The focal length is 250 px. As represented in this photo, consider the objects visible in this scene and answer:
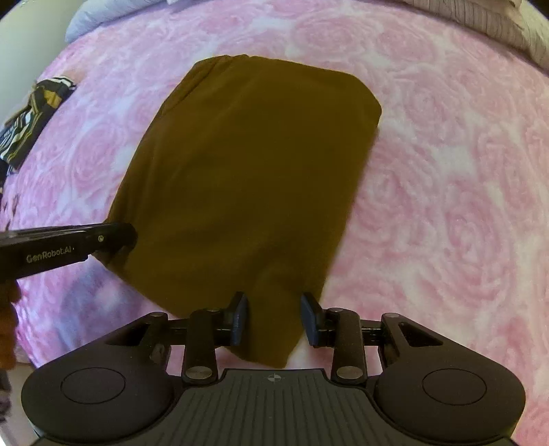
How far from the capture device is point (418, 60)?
24.9 centimetres

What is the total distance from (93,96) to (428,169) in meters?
0.55

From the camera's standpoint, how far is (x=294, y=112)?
17.1cm

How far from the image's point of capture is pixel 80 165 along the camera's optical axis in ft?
0.94

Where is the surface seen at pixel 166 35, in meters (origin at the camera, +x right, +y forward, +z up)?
(-0.210, 0.365, 0.412)

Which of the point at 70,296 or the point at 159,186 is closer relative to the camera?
the point at 159,186

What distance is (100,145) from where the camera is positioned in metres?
0.29

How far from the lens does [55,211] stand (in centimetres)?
26.9

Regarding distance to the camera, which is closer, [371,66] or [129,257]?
[129,257]

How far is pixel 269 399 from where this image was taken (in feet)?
0.17

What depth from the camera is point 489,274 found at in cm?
16.5

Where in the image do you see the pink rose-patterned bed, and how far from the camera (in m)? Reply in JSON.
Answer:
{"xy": [446, 172], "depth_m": 0.201}

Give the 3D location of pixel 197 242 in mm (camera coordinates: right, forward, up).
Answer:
(-47, 161, -1)

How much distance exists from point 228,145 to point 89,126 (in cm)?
33.2

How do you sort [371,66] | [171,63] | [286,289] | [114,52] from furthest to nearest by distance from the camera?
[114,52]
[171,63]
[371,66]
[286,289]

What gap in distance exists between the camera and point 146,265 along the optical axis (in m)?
0.19

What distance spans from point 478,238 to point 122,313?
0.33m

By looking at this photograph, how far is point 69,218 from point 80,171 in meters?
0.07
